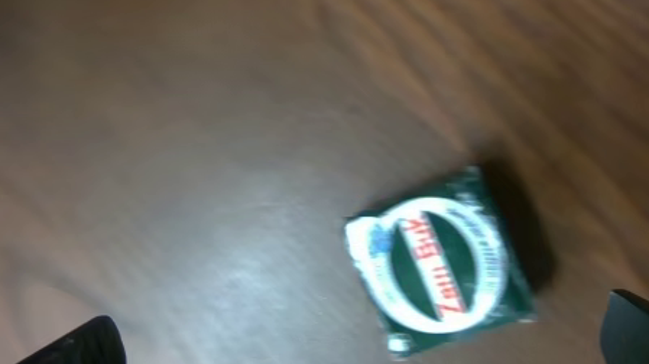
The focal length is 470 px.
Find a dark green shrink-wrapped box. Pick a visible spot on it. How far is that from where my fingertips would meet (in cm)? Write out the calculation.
Where the fingertips would meet: pixel (347, 347), depth ≈ 9.5 cm
Dark green shrink-wrapped box: pixel (428, 243), depth ≈ 19.1 cm
Ahead = object depth − fingertip depth = 19.1 − 9.5 = 9.6 cm
Right of the fingertips ≈ 3.3 cm
Down from the fingertips ≈ -0.7 cm
Total distance = √(ahead² + right² + down²) = √(9.6² + 3.3² + (-0.7)²) = 10.2 cm
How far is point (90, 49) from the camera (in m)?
0.262
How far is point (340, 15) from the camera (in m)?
0.225
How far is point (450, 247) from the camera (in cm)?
18.9
